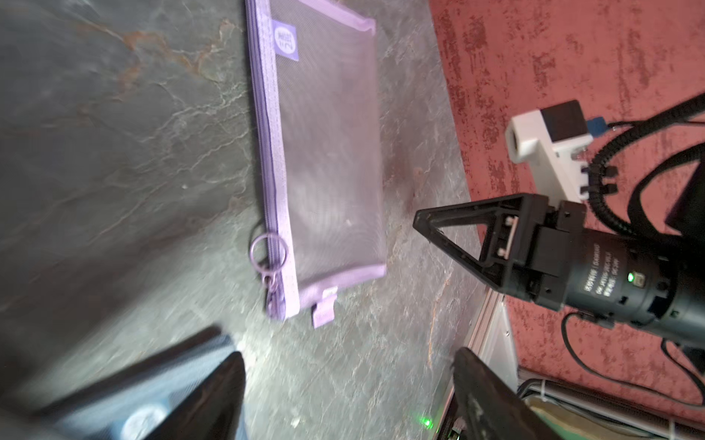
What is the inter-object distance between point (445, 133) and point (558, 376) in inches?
22.83

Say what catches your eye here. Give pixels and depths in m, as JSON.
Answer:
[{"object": "pouch", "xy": [328, 151], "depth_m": 0.202}]

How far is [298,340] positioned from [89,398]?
0.337 ft

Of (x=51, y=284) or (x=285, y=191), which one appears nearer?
(x=51, y=284)

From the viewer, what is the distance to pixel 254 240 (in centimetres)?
15.3

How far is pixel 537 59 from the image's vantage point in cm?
34.8

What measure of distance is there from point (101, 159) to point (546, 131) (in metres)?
0.272

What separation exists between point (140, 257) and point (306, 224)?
0.314ft

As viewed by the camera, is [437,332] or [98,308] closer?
[98,308]

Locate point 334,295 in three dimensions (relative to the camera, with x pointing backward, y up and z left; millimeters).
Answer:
(-190, -53, 14)

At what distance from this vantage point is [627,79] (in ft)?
1.011

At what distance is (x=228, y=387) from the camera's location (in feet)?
0.266

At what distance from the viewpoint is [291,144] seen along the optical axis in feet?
0.584

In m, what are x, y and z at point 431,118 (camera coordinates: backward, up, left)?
(-0.329, 0.124, -0.102)

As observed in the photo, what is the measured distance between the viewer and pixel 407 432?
270 millimetres

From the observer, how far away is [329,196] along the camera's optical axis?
20.2 cm

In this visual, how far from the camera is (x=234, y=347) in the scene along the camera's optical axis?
0.136 m

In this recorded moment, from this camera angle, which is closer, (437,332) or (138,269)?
(138,269)
